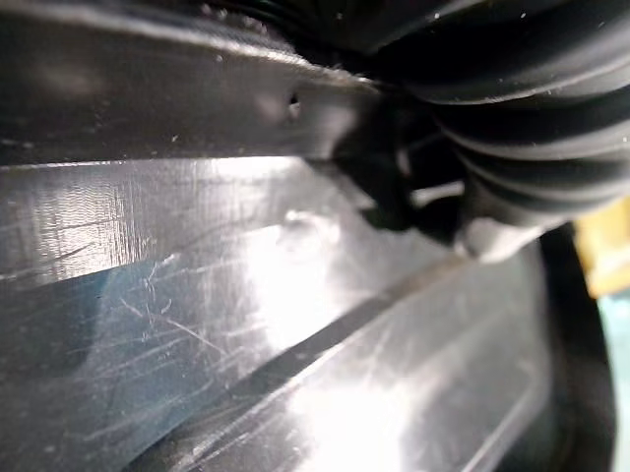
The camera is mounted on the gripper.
Where along the depth axis is the point at x=337, y=274, counting from the camera? -> Approximately 9.6 centimeters
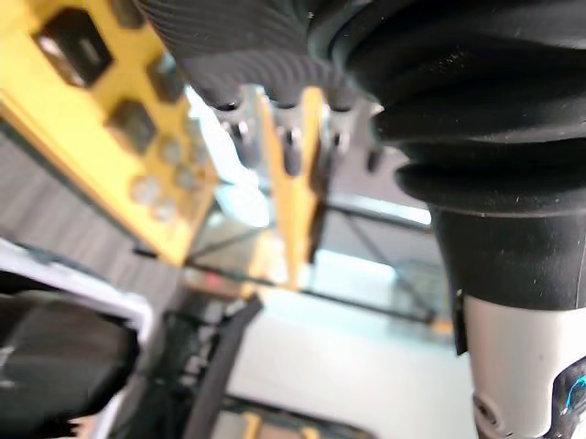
Where along the depth axis is the point at x=505, y=420, counting from the camera? -> Approximately 9.5 centimeters
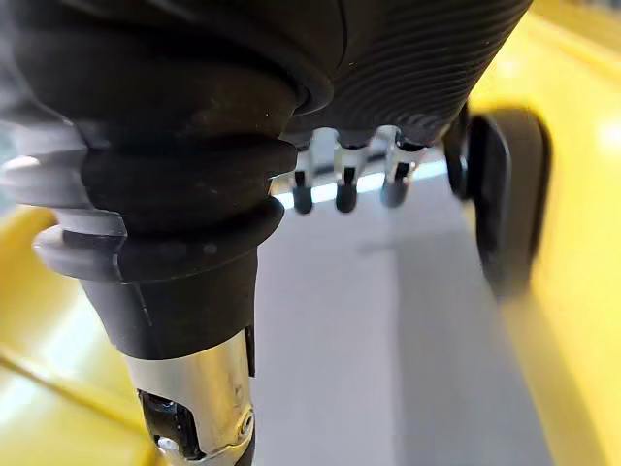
Where along the depth axis is the point at x=90, y=294, counting from the camera? -> Approximately 6.6 centimeters
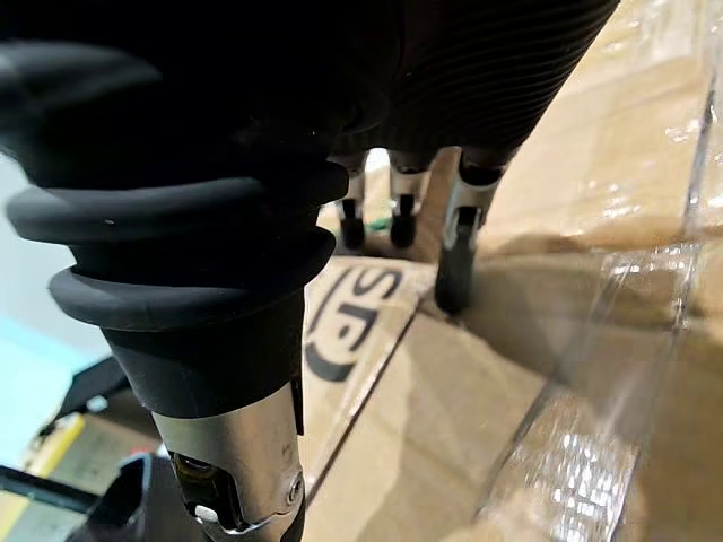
Where along the depth axis is the point at x=552, y=51, counting from the camera? -> Approximately 6.7 centimeters
